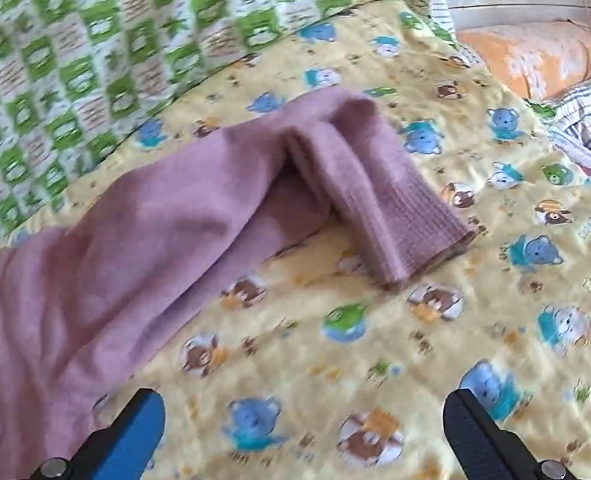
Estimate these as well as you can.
<question>depth of the yellow cartoon-print quilt seen at (x=367, y=374)</question>
<answer>6.3 inches</answer>
<question>Let me know whether the spot at (x=204, y=362) is farther from the camera than 10 inches. (yes/no)</question>
<answer>No</answer>
<question>What's the depth to the spot at (x=584, y=279)?</question>
<answer>6.2 inches</answer>
<question>Quick one: depth of the spot at (x=402, y=256)?</question>
<answer>7.8 inches</answer>
